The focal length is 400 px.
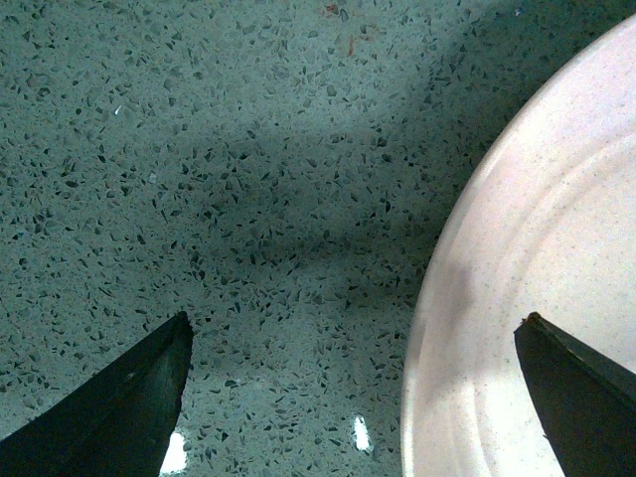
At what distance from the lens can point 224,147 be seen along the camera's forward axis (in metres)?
0.11

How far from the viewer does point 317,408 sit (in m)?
0.12

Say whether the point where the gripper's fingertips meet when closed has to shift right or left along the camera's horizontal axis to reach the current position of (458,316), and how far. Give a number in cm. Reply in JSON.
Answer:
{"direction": "right", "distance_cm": 3.2}

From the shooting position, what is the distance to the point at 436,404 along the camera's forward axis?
107 millimetres

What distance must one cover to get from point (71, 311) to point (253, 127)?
0.07 metres

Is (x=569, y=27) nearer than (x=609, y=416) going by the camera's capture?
No

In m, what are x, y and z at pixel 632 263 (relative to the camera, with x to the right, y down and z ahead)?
(0.098, 0.006, 0.122)

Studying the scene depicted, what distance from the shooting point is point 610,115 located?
0.11 m

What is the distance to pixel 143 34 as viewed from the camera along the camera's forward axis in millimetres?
112

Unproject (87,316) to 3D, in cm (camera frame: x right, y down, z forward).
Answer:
(-6.5, 2.0, 11.2)

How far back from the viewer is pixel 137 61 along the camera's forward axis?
0.368ft

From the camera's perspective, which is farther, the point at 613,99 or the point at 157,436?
the point at 613,99

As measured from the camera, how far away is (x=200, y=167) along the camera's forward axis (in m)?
0.11

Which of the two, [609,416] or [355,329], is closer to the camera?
[609,416]

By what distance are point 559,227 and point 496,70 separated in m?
0.05

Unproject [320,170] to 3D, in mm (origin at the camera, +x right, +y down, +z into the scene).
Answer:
(1, -22, 117)

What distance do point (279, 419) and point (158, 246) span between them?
62 mm

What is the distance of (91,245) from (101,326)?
2.3 cm

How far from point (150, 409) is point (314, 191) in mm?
70

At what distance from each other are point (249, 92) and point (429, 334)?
83 mm

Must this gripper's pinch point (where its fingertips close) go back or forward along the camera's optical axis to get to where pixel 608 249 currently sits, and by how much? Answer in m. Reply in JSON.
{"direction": "forward", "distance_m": 0.020}

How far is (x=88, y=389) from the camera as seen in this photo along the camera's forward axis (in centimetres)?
7.1

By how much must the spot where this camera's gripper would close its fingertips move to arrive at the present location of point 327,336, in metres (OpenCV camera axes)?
(-0.006, 0.006, 0.016)

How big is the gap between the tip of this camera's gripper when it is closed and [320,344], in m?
0.02

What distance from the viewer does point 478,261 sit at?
11.2cm
